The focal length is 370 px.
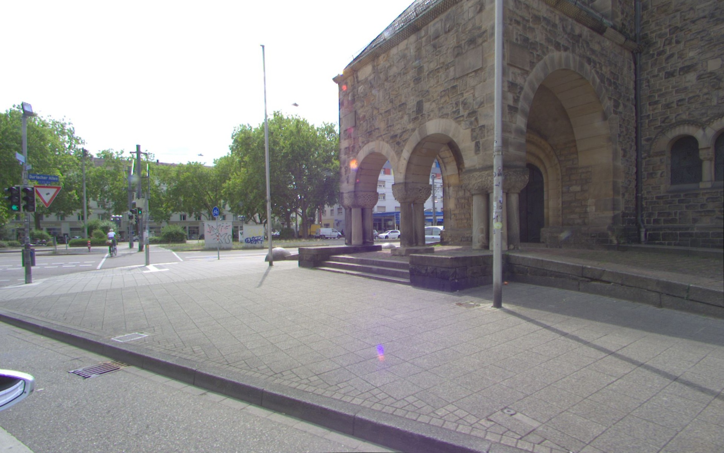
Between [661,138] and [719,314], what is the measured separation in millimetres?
8895

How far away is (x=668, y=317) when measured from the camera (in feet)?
16.9

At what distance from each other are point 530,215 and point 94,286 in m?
14.5

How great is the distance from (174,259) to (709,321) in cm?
2281

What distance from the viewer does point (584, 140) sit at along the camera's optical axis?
458 inches

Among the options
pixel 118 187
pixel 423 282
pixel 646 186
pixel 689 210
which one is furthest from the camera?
pixel 118 187

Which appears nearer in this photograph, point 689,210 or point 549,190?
point 689,210

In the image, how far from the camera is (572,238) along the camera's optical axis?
12.0 meters

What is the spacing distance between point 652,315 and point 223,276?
33.4 feet

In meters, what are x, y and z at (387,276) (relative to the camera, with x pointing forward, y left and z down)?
(9.27, -0.61, 1.04)

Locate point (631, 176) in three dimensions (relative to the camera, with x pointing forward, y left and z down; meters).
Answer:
(11.73, -8.54, -1.72)

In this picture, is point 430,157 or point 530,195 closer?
point 430,157

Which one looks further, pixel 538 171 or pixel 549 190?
pixel 538 171

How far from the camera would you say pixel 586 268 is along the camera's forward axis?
21.9ft

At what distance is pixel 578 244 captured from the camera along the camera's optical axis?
39.0 feet

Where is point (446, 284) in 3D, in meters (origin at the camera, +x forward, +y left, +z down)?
(7.21, -1.64, 0.94)

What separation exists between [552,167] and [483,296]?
798cm

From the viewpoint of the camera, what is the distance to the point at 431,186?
11.3 metres

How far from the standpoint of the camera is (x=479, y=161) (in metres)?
8.60

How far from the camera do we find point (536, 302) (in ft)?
20.2

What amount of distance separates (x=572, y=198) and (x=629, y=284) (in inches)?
272

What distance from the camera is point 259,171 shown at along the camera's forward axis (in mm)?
56154

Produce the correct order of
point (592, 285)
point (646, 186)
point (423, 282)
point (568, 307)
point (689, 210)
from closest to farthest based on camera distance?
point (568, 307)
point (592, 285)
point (423, 282)
point (689, 210)
point (646, 186)
